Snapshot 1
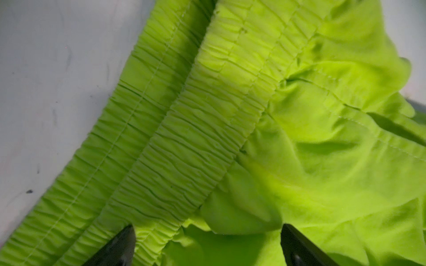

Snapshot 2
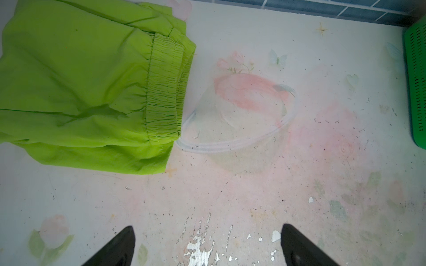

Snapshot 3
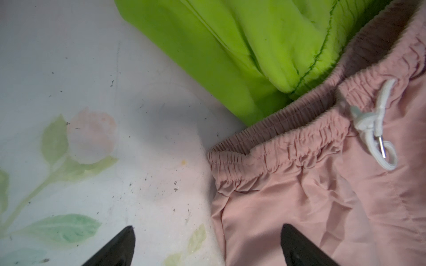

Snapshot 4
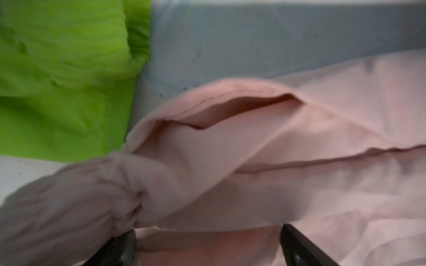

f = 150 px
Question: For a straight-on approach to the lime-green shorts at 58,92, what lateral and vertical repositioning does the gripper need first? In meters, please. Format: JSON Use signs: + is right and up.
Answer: {"right_m": -0.09, "up_m": 0.07}

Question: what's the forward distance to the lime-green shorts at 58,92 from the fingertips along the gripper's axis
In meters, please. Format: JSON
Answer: {"value_m": 0.03}

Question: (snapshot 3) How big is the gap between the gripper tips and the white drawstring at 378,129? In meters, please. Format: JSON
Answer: {"value_m": 0.15}

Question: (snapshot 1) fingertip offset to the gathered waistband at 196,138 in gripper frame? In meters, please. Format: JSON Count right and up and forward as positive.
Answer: {"right_m": -0.01, "up_m": 0.05, "forward_m": 0.02}

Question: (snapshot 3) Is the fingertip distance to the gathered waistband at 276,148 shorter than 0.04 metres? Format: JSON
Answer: {"value": false}

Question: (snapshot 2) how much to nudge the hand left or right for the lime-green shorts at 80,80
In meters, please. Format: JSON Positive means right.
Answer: {"right_m": -0.20}

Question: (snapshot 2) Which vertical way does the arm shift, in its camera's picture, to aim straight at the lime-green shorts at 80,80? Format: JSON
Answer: {"value": "up"}

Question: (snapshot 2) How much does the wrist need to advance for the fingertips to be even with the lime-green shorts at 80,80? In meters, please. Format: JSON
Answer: {"value_m": 0.19}

